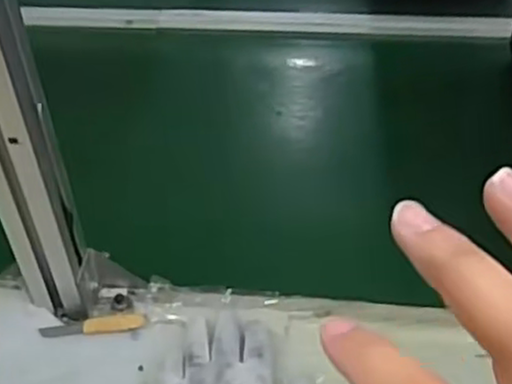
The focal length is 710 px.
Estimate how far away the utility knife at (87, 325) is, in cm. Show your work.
Edge pixels: (38, 330), (146, 320)
True size across the line of sight ~ 8.4 cm
Apparent size = sqrt((146 - 38)**2 + (330 - 320)**2) = 108 px
Distance = focal length * true size / apparent size = 710 * 8.4 / 108 = 55.2 cm
